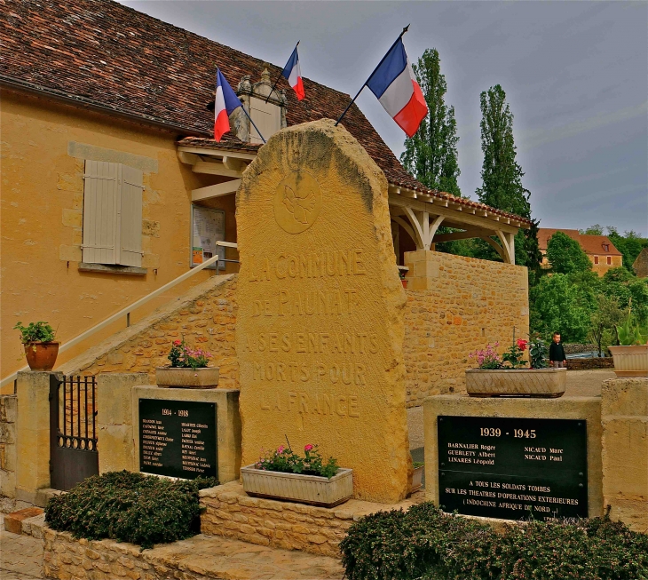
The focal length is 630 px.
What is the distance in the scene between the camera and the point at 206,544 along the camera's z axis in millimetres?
5105

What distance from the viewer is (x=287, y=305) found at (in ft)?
18.1

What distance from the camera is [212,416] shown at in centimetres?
589

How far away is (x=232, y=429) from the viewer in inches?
228

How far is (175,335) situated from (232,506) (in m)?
4.81

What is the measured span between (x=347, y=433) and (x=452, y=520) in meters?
1.13

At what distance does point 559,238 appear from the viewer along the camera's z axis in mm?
43312

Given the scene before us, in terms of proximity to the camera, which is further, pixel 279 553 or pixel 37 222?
pixel 37 222

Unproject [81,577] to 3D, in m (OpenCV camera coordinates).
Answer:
(-2.06, 2.44, 5.31)

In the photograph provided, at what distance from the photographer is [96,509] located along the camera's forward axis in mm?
5465

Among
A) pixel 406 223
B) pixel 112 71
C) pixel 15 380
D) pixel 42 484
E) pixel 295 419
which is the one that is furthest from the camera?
pixel 406 223

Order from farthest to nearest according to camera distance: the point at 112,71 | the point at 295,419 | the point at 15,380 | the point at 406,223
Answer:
the point at 406,223, the point at 112,71, the point at 15,380, the point at 295,419

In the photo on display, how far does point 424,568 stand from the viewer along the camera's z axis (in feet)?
13.0

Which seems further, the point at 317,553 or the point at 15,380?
the point at 15,380

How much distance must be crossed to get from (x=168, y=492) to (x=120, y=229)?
616 centimetres

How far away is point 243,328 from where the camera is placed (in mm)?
5762

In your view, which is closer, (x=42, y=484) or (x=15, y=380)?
(x=42, y=484)

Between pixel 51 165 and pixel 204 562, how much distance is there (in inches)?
287

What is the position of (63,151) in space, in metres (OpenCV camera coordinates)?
(-4.13, -2.20, 9.95)

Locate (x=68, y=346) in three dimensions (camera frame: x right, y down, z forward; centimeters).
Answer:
(-369, 82, 906)

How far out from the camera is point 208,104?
41.9ft

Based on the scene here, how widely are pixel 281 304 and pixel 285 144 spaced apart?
1.42m

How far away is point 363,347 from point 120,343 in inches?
200
